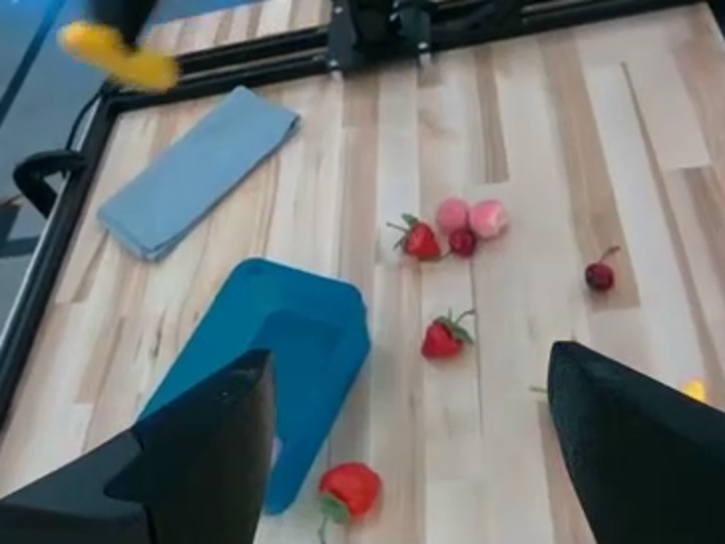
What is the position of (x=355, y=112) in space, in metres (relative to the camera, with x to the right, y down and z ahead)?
(-0.009, -0.182, 0.735)

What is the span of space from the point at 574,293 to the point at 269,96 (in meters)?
0.451

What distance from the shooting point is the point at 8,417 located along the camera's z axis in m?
0.610

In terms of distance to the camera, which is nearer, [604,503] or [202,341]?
[604,503]

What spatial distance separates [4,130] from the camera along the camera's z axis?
2.432 m

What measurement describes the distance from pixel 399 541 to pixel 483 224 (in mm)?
272

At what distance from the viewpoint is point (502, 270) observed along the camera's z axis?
1.870 feet

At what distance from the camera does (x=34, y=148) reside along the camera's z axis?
2.309 metres

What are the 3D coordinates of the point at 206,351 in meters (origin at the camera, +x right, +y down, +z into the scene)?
(-0.135, 0.069, 0.555)

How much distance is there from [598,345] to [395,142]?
30.7 centimetres

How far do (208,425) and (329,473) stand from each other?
0.417m

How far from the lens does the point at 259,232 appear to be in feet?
2.185

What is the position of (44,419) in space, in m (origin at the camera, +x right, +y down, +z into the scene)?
(-0.299, 0.138, 0.599)

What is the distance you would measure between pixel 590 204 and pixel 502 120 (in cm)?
14.1

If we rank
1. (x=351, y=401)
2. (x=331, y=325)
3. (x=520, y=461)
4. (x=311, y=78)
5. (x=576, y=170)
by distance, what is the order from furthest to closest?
(x=311, y=78)
(x=576, y=170)
(x=331, y=325)
(x=351, y=401)
(x=520, y=461)

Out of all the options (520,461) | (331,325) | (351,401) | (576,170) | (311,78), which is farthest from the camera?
(311,78)

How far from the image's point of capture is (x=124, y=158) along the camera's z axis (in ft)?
2.590

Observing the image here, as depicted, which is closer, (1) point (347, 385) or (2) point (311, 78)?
(1) point (347, 385)

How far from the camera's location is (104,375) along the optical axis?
2.002 feet

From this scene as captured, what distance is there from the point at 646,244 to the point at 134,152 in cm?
59.0

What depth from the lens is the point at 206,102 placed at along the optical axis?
812 millimetres

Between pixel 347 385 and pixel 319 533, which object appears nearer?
pixel 319 533

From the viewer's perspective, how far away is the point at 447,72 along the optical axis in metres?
0.734
